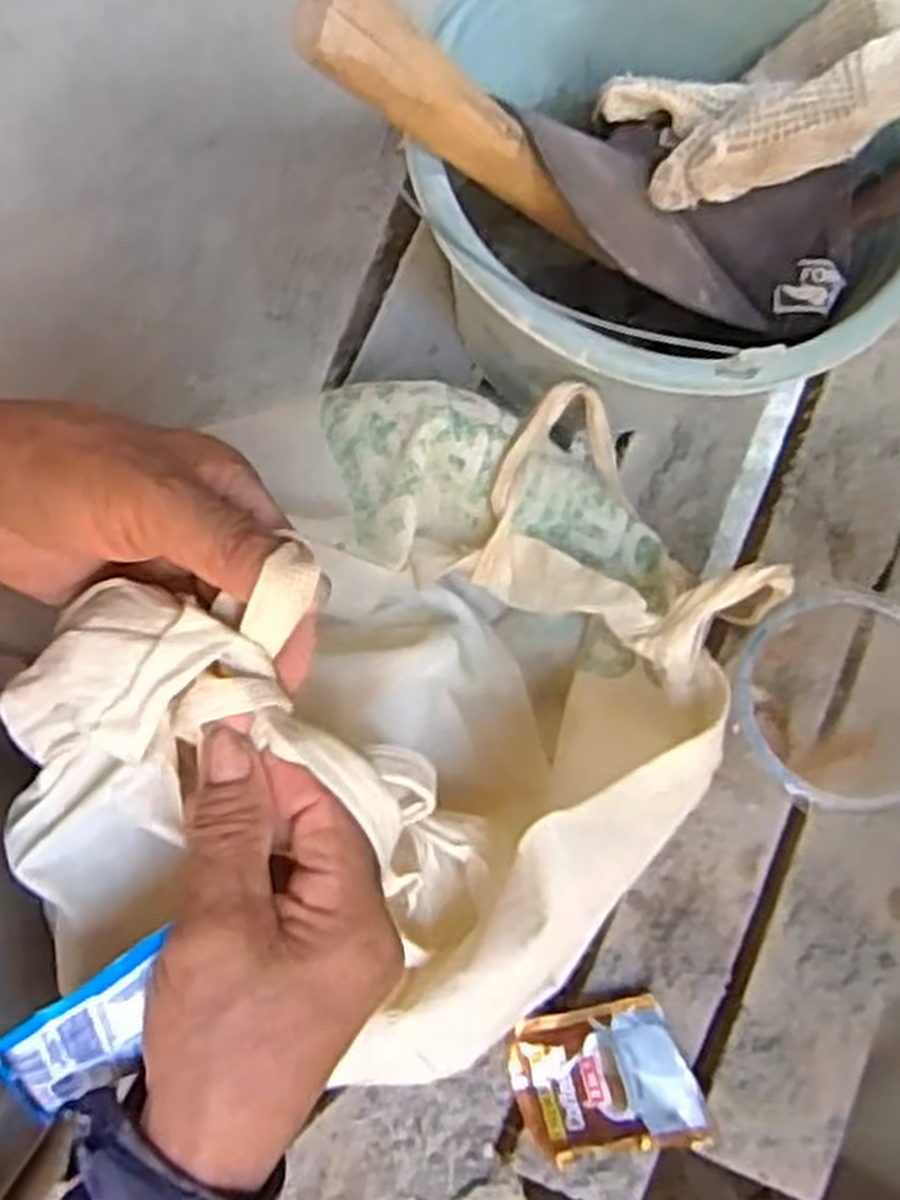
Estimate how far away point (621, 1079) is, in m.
0.51
